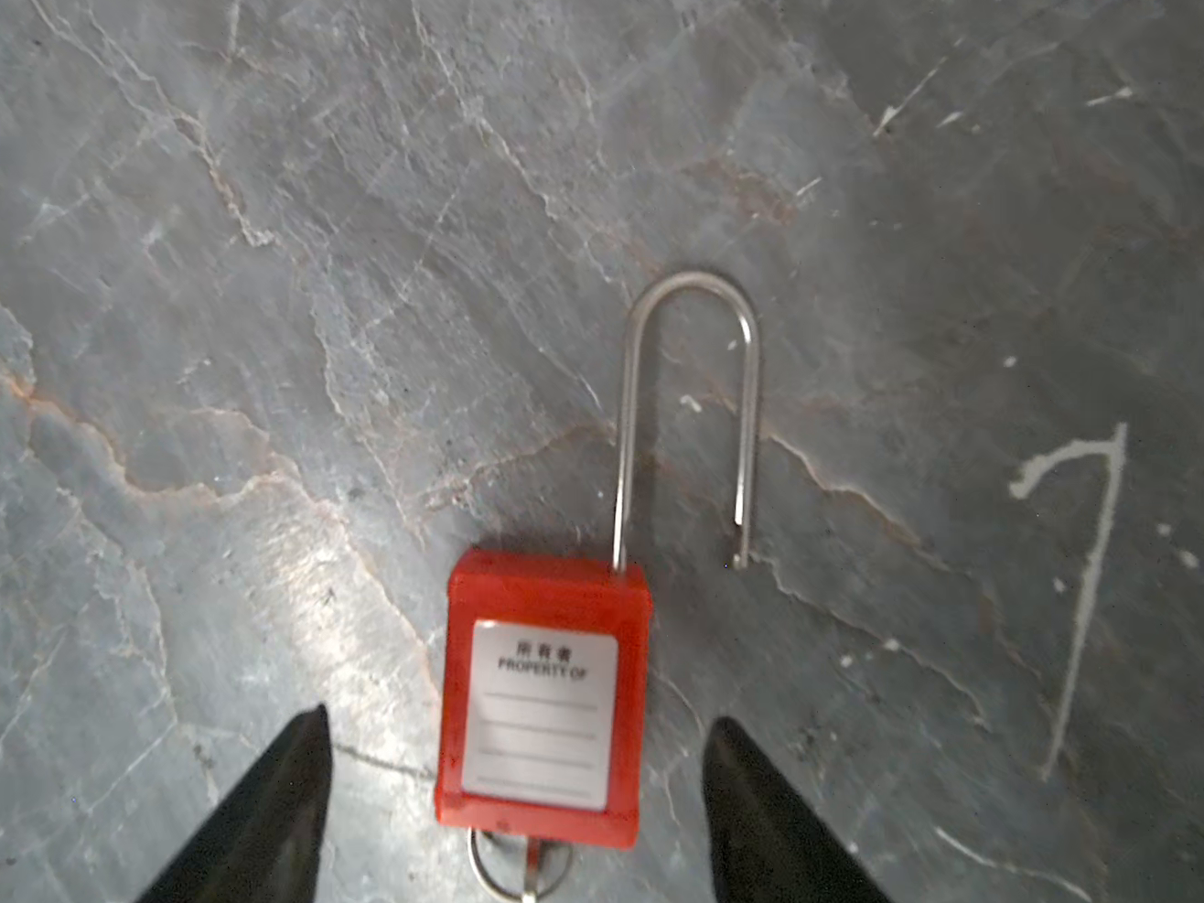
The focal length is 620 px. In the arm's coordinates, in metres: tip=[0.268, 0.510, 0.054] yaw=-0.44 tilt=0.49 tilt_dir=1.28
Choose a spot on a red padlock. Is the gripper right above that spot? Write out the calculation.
Red padlock: pixel (550, 618)
Where the gripper would land: (517, 677)
Gap right in the picture ≈ 0.006 m
Gap up in the picture ≈ 0.011 m
Picture right, in the arm's axes = (cos(yaw), sin(yaw)) = (cos(-0.44), sin(-0.44)) = (0.905, -0.426)
Picture up, in the arm's axes = (-sin(yaw), cos(yaw)) = (0.426, 0.905)
Move = gap right × picture right + gap up × picture up = 0.006 × (0.905, -0.426) + 0.011 × (0.426, 0.905) = (0.010, 0.007) m
New position = tip + move = (0.268, 0.510) + (0.010, 0.007) = (0.278, 0.517) m
Length of the move = √(0.010² + 0.007²) = 0.012 m
Lined up (within 0.02 m)? 0.012 < 0.02, so yes
